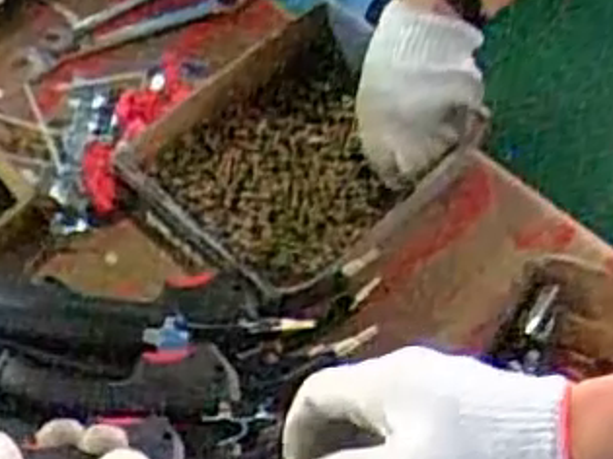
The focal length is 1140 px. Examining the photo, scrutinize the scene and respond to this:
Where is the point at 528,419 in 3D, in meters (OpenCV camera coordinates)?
(0.105, 0.090, 0.547)

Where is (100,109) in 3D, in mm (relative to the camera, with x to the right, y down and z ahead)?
(-175, -102, 963)

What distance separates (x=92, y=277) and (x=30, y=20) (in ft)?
0.916

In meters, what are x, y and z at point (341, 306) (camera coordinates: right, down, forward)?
(0.027, 0.059, 0.873)

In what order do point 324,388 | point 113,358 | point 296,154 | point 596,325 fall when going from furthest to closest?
point 296,154
point 596,325
point 113,358
point 324,388

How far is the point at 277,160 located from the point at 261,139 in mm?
23

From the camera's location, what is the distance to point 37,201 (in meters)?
0.905

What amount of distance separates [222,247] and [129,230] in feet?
0.283

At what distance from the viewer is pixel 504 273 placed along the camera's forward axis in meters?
0.927

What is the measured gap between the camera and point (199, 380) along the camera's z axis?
748 mm

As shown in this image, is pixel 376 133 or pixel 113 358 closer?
pixel 113 358

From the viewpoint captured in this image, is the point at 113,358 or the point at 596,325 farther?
the point at 596,325

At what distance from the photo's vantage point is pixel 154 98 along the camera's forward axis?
961mm

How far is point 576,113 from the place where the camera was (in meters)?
1.031

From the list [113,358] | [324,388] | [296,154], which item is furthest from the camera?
[296,154]

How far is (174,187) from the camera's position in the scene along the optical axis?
2.985 feet

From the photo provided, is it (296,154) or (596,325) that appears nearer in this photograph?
(596,325)

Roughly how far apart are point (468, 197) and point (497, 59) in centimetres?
11.4

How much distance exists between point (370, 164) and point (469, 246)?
111 millimetres

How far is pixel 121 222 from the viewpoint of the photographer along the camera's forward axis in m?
0.920

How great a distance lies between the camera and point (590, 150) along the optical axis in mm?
1060

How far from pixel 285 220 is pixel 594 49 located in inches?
12.18

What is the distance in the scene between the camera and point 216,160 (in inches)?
36.87
